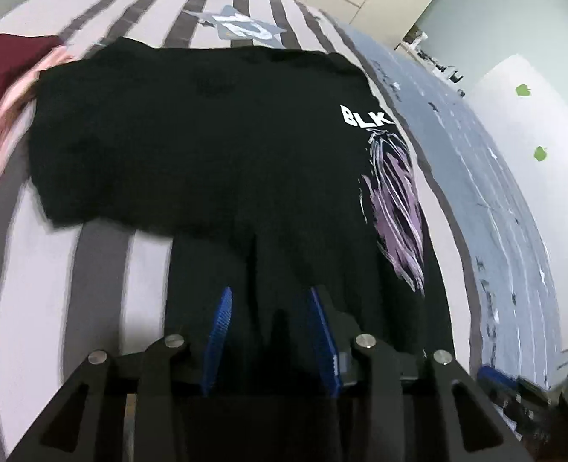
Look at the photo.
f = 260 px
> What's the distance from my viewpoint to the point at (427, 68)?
113.2 centimetres
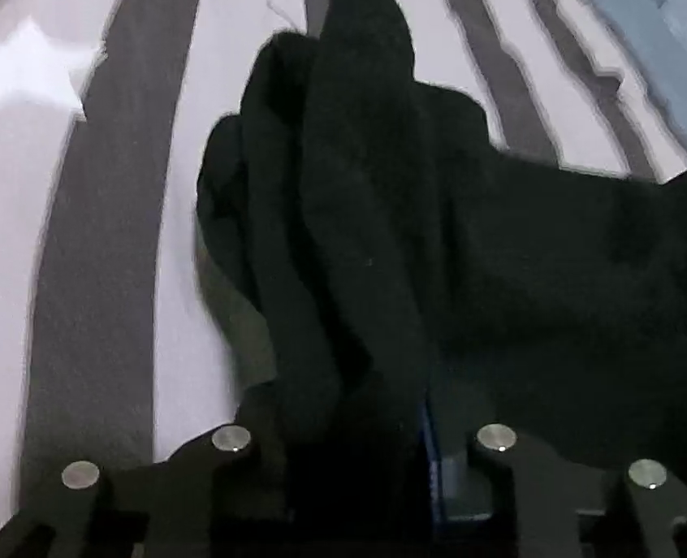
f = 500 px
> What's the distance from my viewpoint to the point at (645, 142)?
32.9 centimetres
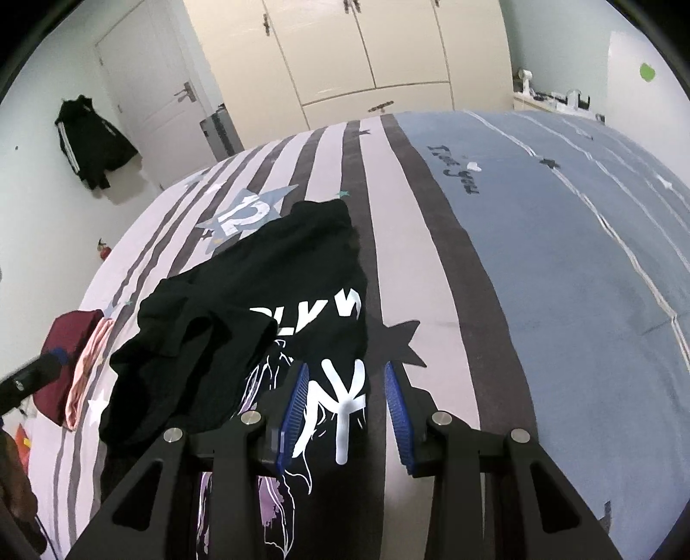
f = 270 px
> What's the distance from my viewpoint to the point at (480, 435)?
7.0 centimetres
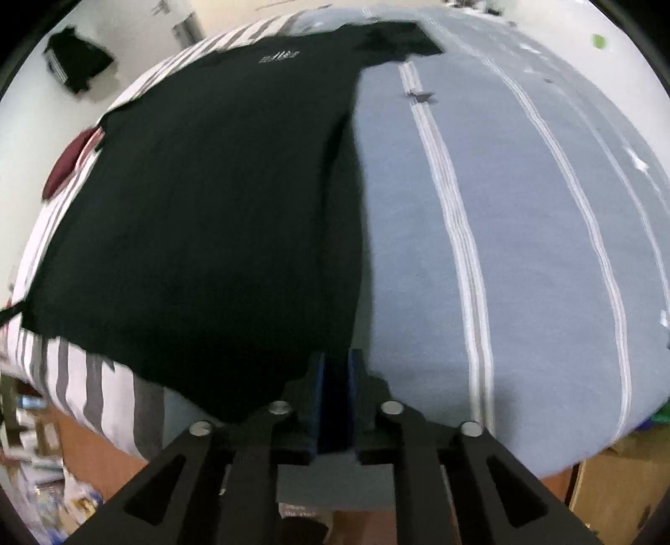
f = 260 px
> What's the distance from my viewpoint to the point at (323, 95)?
22.2 centimetres
